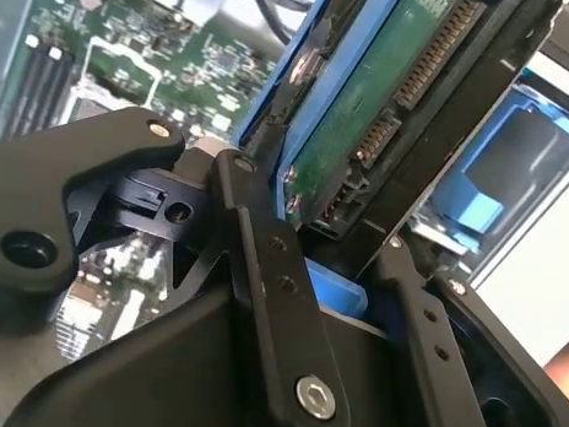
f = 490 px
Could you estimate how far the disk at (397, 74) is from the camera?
10.5 cm
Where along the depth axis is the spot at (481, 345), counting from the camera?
10.7 cm
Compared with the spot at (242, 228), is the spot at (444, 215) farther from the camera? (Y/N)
Y
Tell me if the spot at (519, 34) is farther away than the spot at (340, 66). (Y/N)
N
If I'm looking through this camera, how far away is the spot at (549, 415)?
9.0 cm
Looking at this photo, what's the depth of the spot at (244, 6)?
42.4 cm
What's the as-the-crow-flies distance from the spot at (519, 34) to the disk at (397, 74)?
2.5 cm
